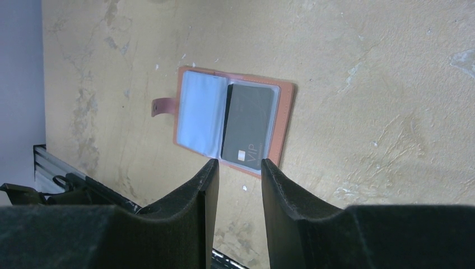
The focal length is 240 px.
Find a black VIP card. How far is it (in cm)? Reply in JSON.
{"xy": [250, 99], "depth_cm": 25.7}
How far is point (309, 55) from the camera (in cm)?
22.7
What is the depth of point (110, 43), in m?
0.404
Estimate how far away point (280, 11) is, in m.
0.238
